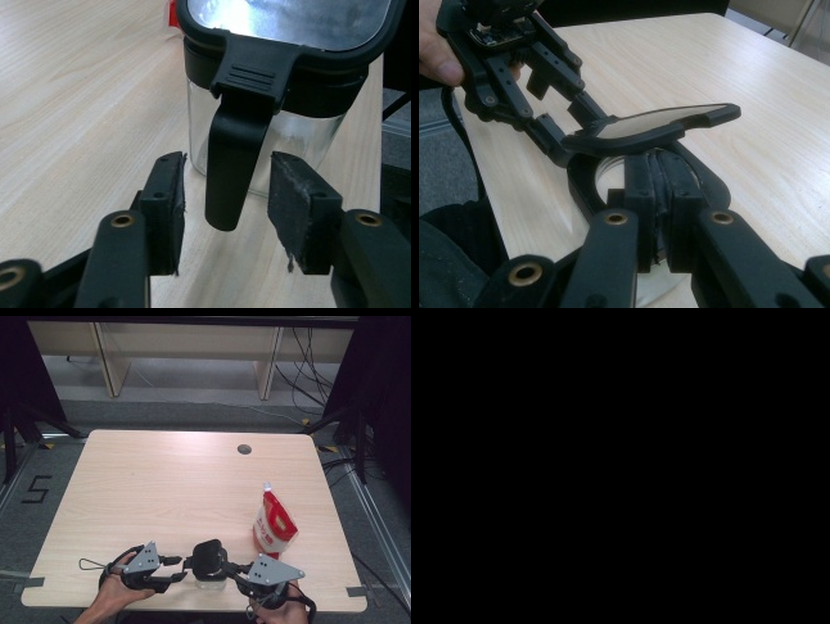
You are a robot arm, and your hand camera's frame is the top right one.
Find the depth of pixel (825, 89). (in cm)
~43.9cm
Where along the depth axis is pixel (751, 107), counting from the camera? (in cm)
~37.5cm
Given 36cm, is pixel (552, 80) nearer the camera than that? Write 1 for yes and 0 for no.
1
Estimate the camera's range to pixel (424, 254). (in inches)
~10.4in
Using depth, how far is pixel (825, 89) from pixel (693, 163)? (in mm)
~412mm
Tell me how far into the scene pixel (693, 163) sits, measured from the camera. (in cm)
~15.8cm
